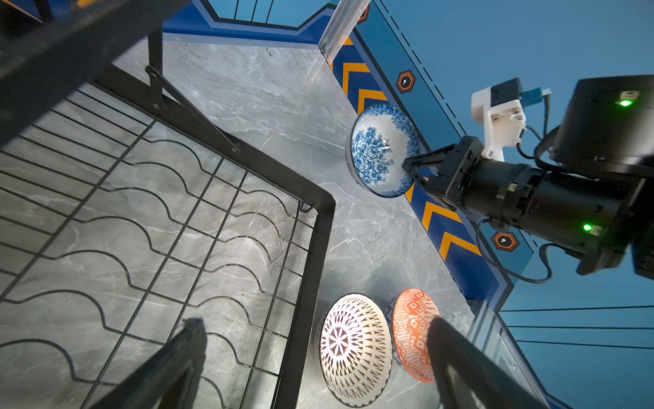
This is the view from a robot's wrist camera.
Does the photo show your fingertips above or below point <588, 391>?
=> Above
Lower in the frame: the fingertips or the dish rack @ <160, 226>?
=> The fingertips
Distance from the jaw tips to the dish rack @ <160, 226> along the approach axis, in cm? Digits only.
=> 16.7
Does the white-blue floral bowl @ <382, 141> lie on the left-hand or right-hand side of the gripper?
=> right
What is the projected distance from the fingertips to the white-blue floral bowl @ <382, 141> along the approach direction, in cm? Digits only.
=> 28.8
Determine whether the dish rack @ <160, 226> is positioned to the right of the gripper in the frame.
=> No
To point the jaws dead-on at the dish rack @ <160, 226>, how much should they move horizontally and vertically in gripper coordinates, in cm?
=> 18.1 left and 5.7 down
